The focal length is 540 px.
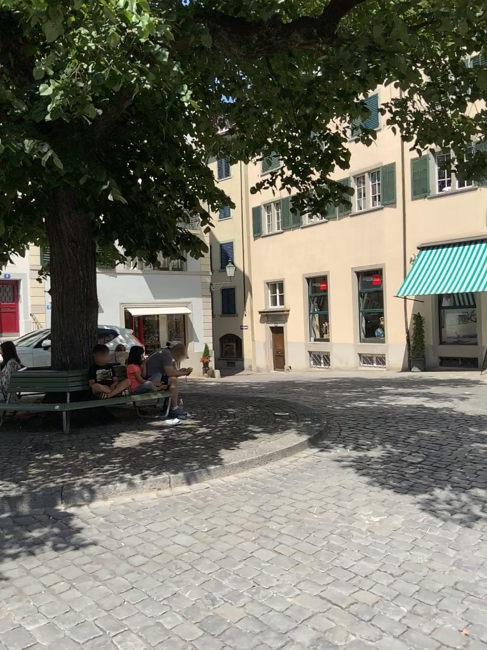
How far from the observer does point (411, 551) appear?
3.23 metres

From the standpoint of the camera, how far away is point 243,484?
14.4ft

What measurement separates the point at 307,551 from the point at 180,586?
2.65 ft

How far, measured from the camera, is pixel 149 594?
111 inches

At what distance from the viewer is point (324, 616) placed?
8.57ft

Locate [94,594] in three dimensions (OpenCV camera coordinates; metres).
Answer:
(-0.79, 1.42, 2.83)

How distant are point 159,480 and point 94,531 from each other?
3.19ft

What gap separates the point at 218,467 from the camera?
16.0 feet

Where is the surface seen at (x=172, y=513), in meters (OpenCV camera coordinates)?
(-0.51, 1.35, 3.85)

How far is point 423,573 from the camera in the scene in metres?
2.99

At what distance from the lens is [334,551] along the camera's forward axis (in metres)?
3.25

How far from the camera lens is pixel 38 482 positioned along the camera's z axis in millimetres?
4555

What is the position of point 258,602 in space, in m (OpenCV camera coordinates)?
(0.07, 1.40, 2.73)

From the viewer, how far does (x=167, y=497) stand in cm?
414
